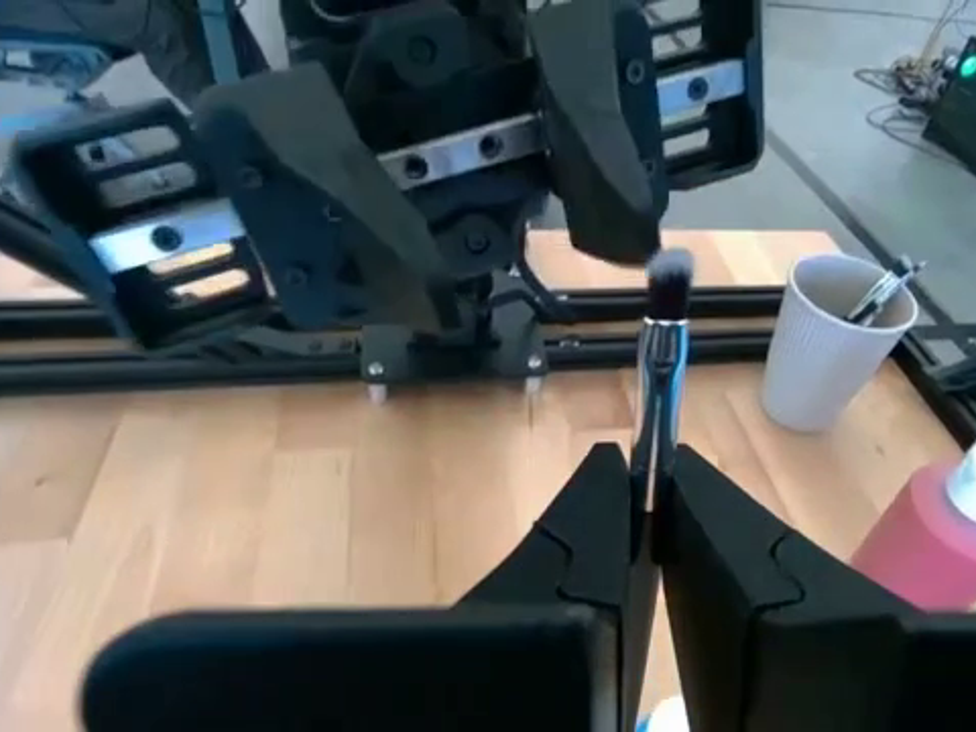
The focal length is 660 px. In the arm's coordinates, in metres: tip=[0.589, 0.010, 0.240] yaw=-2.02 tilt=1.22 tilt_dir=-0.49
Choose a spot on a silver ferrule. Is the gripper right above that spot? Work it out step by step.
Silver ferrule: at (647, 440)
Spot straight below the gripper: (648, 474)
Error right in the image: about -0.004 m
Error up in the image: about -0.008 m (as if seen from straight overhead; perspective puts the point's pixel above the landing spot)
Image right, in the arm's axes = (cos(yaw), sin(yaw)) = (cos(-2.02), sin(-2.02)) = (-0.434, -0.901)
Image up, in the arm's axes = (-sin(yaw), cos(yaw)) = (0.901, -0.434)
Move = error right * image right + error up * image up = -0.004 * (-0.434, -0.901) + (-0.008) * (0.901, -0.434) = (-0.005, 0.007) m
Target = tip + move = (0.589, 0.010) + (-0.005, 0.007) = (0.584, 0.017) m
Distance to move = sqrt((-0.005)^2 + 0.007^2) = 0.009 m
Lined up (within 0.02 m)? 0.009 < 0.02, so yes
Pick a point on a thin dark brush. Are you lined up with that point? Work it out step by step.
Thin dark brush: at (657, 348)
Spot straight below the gripper: (648, 474)
Error right in the image: about -0.004 m
Error up in the image: about -0.003 m
Image right, in the arm's axes = (cos(yaw), sin(yaw)) = (cos(-2.02), sin(-2.02)) = (-0.434, -0.901)
Image up, in the arm's axes = (-sin(yaw), cos(yaw)) = (0.901, -0.434)
Move = error right * image right + error up * image up = -0.004 * (-0.434, -0.901) + (-0.003) * (0.901, -0.434) = (-0.001, 0.005) m
Target = tip + move = (0.589, 0.010) + (-0.001, 0.005) = (0.588, 0.015) m
Distance to move = sqrt((-0.001)^2 + 0.005^2) = 0.005 m
Lined up (within 0.02 m)? 0.005 < 0.02, so yes
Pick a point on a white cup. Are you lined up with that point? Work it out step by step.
White cup: at (830, 340)
Spot straight below the gripper: (648, 474)
Error right in the image: about 0.160 m
Error up in the image: about 0.253 m
Image right, in the arm's axes = (cos(yaw), sin(yaw)) = (cos(-2.02), sin(-2.02)) = (-0.434, -0.901)
Image up, in the arm's axes = (-sin(yaw), cos(yaw)) = (0.901, -0.434)
Move = error right * image right + error up * image up = 0.160 * (-0.434, -0.901) + 0.253 * (0.901, -0.434) = (0.159, -0.254) m
Target = tip + move = (0.589, 0.010) + (0.159, -0.254) = (0.748, -0.244) m
Distance to move = sqrt(0.159^2 + (-0.254)^2) = 0.300 m
Lined up (within 0.02 m)? 0.300 >= 0.02, so no
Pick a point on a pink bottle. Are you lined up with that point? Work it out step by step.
Pink bottle: at (954, 533)
Spot straight below the gripper: (648, 474)
Error right in the image: about 0.146 m
Error up in the image: about 0.080 m (as if seen from straight overhead; perspective puts the point's pixel below the landing spot)
Image right, in the arm's axes = (cos(yaw), sin(yaw)) = (cos(-2.02), sin(-2.02)) = (-0.434, -0.901)
Image up, in the arm's axes = (-sin(yaw), cos(yaw)) = (0.901, -0.434)
Move = error right * image right + error up * image up = 0.146 * (-0.434, -0.901) + 0.080 * (0.901, -0.434) = (0.009, -0.166) m
Target = tip + move = (0.589, 0.010) + (0.009, -0.166) = (0.598, -0.156) m
Distance to move = sqrt(0.009^2 + (-0.166)^2) = 0.166 m
Lined up (within 0.02 m)? 0.166 >= 0.02, so no
